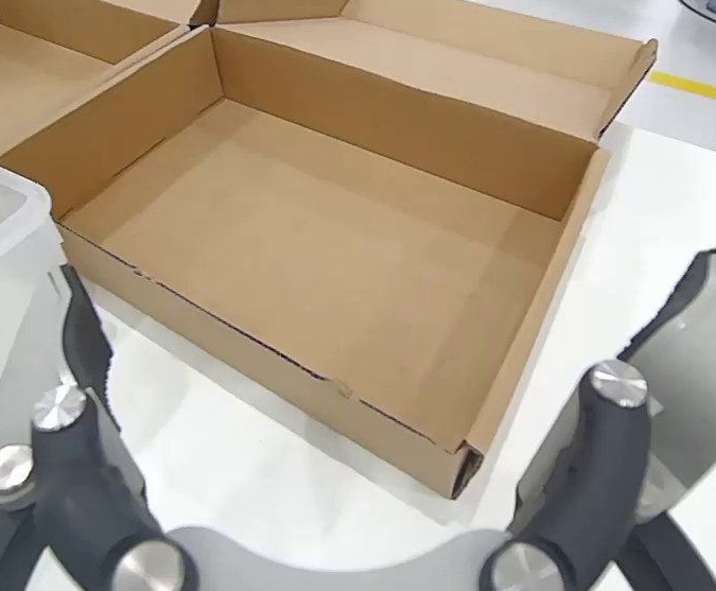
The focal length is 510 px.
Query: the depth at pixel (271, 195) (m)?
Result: It's 0.370 meters away.
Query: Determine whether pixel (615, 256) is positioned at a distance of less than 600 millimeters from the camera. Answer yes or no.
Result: Yes.
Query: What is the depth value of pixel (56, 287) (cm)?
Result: Estimated at 10.5 centimeters.
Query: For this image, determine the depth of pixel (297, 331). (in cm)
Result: Close to 30.3 centimeters.
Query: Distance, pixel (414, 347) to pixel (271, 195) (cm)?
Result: roughly 15.9 centimeters
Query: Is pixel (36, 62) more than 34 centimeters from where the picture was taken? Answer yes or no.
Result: Yes.
